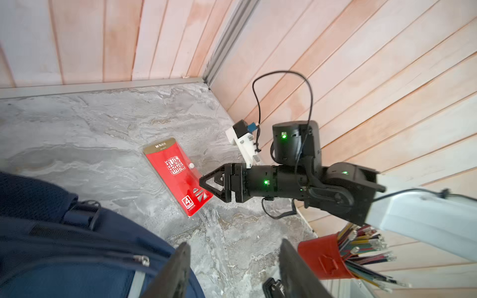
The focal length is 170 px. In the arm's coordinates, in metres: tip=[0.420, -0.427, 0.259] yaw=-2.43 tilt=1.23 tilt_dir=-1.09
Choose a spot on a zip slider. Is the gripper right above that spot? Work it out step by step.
Zip slider: at (141, 259)
Spot straight below the gripper: (144, 283)
Error right in the image ≈ -0.023 m
Error up in the image ≈ 0.016 m
Image right, in the arm's axes = (cos(yaw), sin(yaw)) = (cos(-2.43), sin(-2.43)) = (-0.757, -0.653)
Image up, in the arm's axes = (-sin(yaw), cos(yaw)) = (0.653, -0.757)
Move = error right * image right + error up * image up = -0.023 * (-0.757, -0.653) + 0.016 * (0.653, -0.757) = (0.028, 0.003) m
Target = tip + move = (0.420, -0.427) + (0.028, 0.003) = (0.448, -0.424) m
Distance to move = sqrt(0.028^2 + 0.003^2) = 0.028 m
Lined up (within 0.02 m)? 0.028 >= 0.02, so no
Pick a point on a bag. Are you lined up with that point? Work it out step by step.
Bag: at (75, 250)
Spot straight below the gripper: (144, 283)
Error right in the image ≈ -0.090 m
Error up in the image ≈ 0.020 m
Image right, in the arm's axes = (cos(yaw), sin(yaw)) = (cos(-2.43), sin(-2.43)) = (-0.757, -0.653)
Image up, in the arm's axes = (-sin(yaw), cos(yaw)) = (0.653, -0.757)
Move = error right * image right + error up * image up = -0.090 * (-0.757, -0.653) + 0.020 * (0.653, -0.757) = (0.081, 0.044) m
Target = tip + move = (0.420, -0.427) + (0.081, 0.044) = (0.501, -0.383) m
Distance to move = sqrt(0.081^2 + 0.044^2) = 0.092 m
Lined up (within 0.02 m)? 0.092 >= 0.02, so no
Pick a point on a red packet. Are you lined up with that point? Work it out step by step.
Red packet: at (169, 160)
Spot straight below the gripper: (144, 283)
Error right in the image ≈ -0.014 m, ignoring height (the point only appears right of the landing spot because of the viewpoint)
Error up in the image ≈ 0.201 m
Image right, in the arm's axes = (cos(yaw), sin(yaw)) = (cos(-2.43), sin(-2.43)) = (-0.757, -0.653)
Image up, in the arm's axes = (-sin(yaw), cos(yaw)) = (0.653, -0.757)
Move = error right * image right + error up * image up = -0.014 * (-0.757, -0.653) + 0.201 * (0.653, -0.757) = (0.142, -0.143) m
Target = tip + move = (0.420, -0.427) + (0.142, -0.143) = (0.562, -0.570) m
Distance to move = sqrt(0.142^2 + (-0.143)^2) = 0.202 m
Lined up (within 0.02 m)? 0.202 >= 0.02, so no
